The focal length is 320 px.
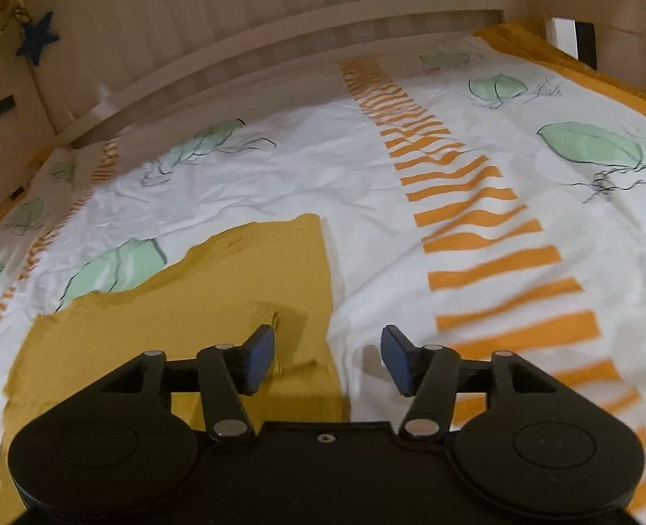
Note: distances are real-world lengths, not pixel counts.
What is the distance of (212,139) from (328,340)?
2.069 ft

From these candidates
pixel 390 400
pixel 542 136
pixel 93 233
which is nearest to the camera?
pixel 390 400

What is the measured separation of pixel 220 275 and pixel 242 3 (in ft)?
3.193

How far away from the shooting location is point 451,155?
32.9cm

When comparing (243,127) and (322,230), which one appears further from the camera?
(243,127)

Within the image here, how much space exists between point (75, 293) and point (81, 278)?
0.026m

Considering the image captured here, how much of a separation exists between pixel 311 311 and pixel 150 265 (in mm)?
229

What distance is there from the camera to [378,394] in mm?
165

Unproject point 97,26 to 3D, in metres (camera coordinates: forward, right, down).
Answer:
(0.744, -0.849, -0.872)

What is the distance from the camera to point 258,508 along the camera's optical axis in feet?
0.126

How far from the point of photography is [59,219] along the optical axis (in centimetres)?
69.0

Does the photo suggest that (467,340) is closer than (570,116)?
Yes

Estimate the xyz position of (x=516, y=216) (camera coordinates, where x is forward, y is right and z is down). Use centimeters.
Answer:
(22.5, 15.4, -3.6)

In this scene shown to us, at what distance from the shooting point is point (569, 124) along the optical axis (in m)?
0.309

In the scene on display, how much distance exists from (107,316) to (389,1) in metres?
1.019

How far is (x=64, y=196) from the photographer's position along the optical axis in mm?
766

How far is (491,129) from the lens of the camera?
352 mm

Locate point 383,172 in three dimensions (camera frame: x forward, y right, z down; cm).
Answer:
(33.4, 6.5, -9.6)

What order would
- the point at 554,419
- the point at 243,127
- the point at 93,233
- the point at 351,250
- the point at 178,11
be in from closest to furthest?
the point at 554,419 → the point at 351,250 → the point at 93,233 → the point at 243,127 → the point at 178,11

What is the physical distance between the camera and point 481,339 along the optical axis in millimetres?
164

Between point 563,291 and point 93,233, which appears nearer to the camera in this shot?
point 563,291

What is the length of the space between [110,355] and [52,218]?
749mm

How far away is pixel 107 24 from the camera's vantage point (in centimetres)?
74.8
